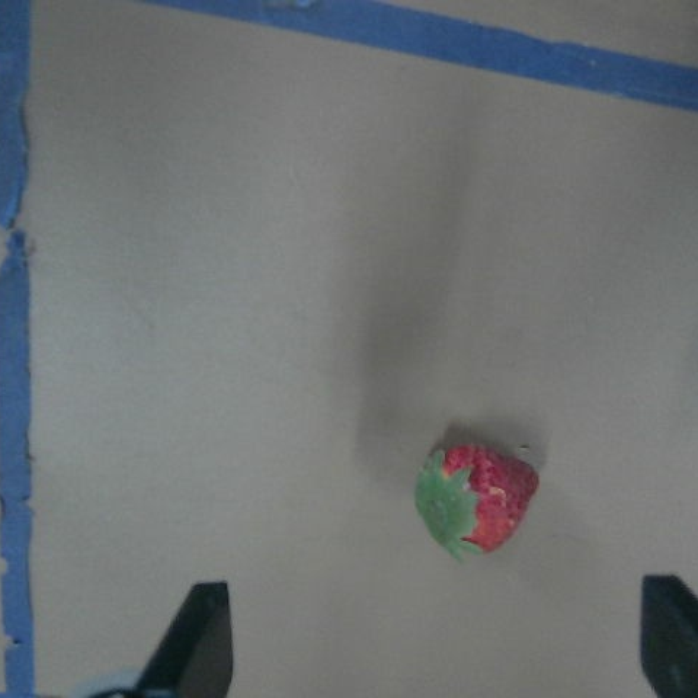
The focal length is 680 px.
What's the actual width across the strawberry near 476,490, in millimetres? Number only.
31
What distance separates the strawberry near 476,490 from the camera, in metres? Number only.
0.184
